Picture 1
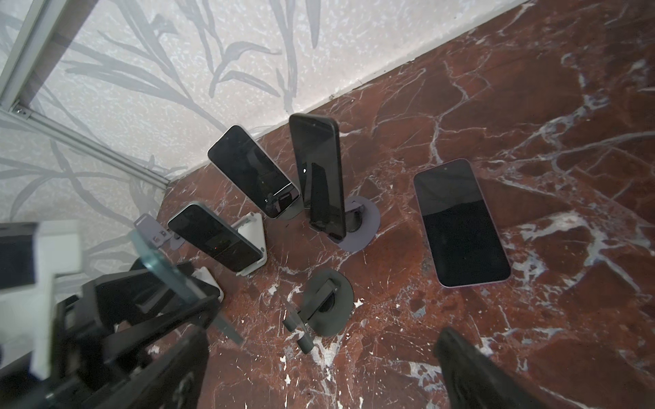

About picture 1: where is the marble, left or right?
right
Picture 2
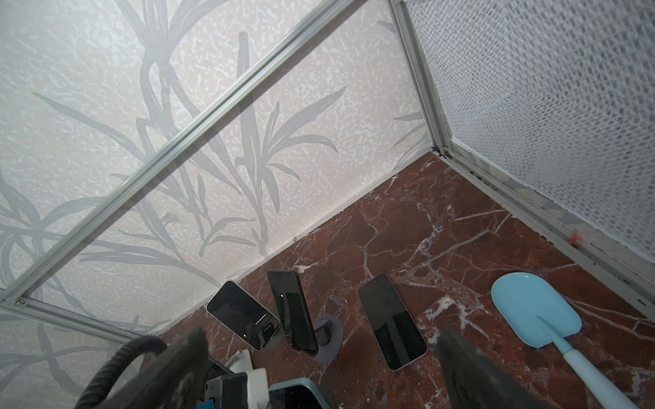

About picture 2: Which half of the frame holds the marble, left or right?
right
